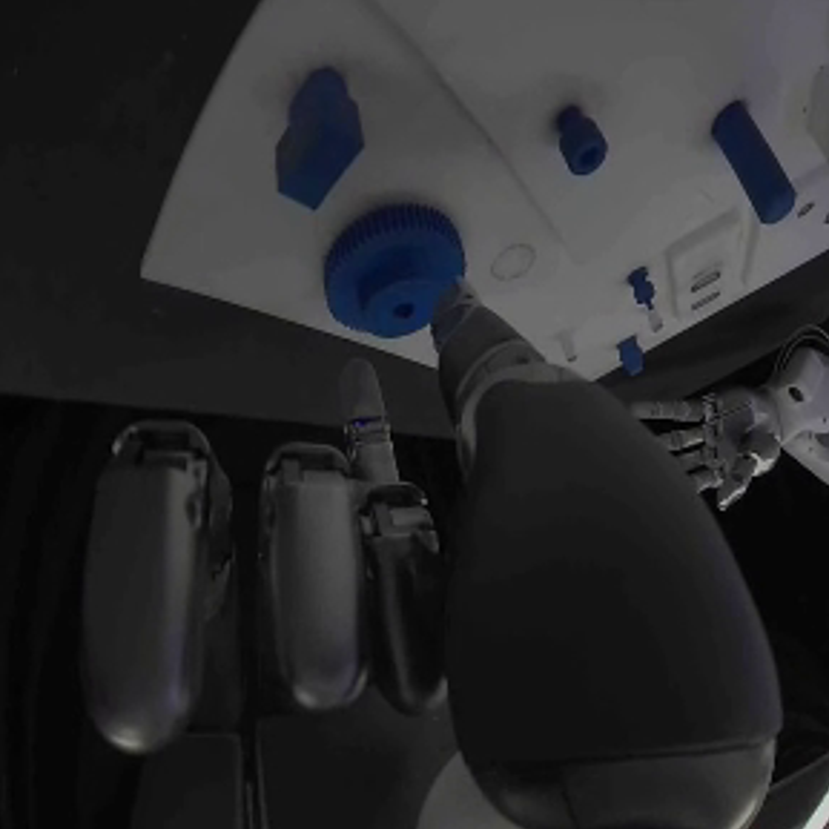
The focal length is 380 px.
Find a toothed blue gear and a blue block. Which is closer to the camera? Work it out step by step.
Toothed blue gear: at (388, 273), depth ≈ 13.9 cm
Blue block: at (319, 141), depth ≈ 7.7 cm
Compare the depths: 7.7 < 13.9
Closer to the camera: blue block
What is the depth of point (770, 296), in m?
0.325
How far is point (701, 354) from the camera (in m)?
0.443
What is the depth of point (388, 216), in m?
0.131
